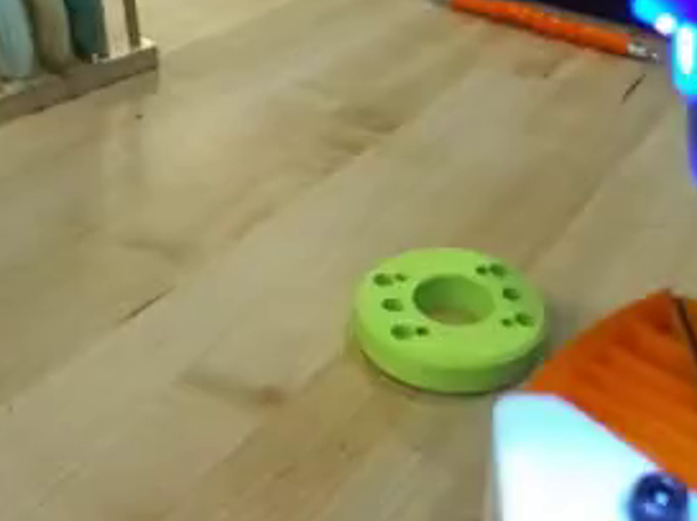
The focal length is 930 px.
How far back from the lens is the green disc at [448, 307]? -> It's about 44.8 centimeters away.
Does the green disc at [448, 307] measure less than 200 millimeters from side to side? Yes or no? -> yes
